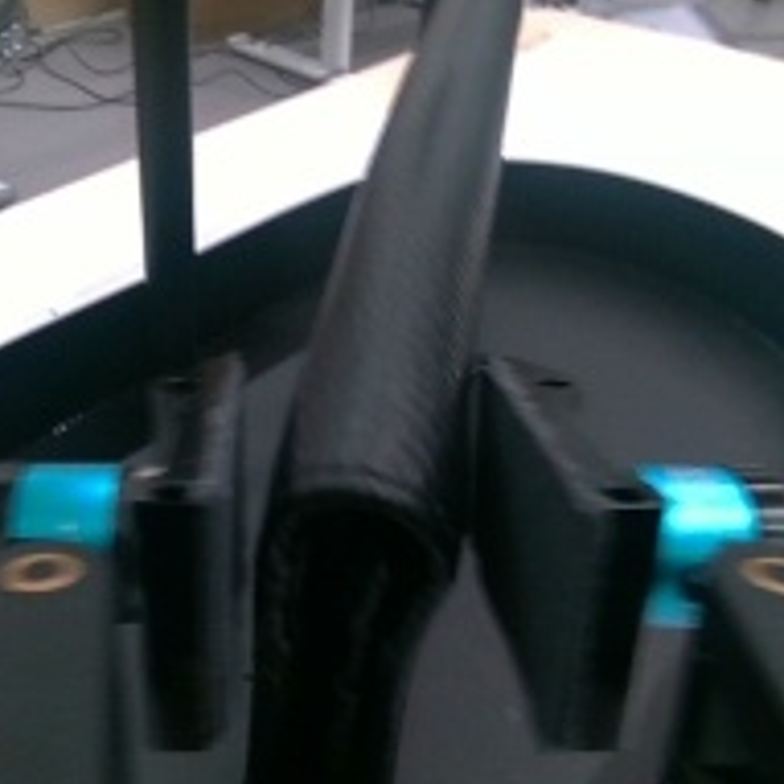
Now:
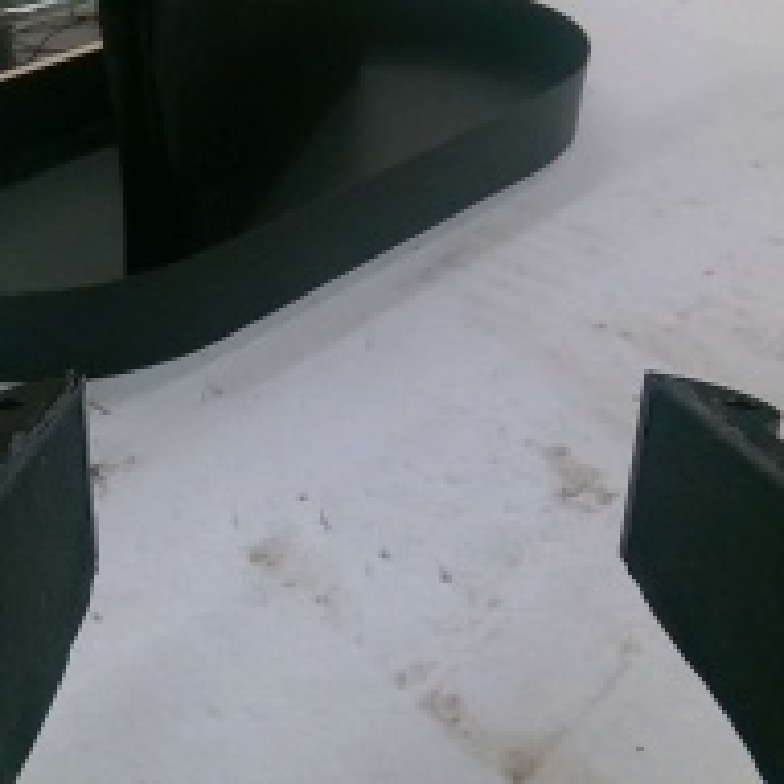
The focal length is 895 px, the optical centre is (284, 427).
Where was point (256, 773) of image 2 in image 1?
out of view
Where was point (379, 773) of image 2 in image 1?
out of view
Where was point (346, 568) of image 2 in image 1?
out of view
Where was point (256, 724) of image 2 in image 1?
out of view
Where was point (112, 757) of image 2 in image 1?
out of view
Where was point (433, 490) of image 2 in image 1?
out of view
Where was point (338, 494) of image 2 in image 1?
out of view
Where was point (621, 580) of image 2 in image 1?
out of view
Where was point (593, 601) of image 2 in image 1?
out of view
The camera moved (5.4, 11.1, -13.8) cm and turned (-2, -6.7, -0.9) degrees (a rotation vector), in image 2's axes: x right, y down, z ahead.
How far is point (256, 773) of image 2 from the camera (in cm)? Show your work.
Match in image 1: out of view, so can't triangulate
Estimated depth ≈ 16.3 cm
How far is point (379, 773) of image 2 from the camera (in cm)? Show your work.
Match in image 1: out of view, so can't triangulate
Estimated depth ≈ 16.2 cm
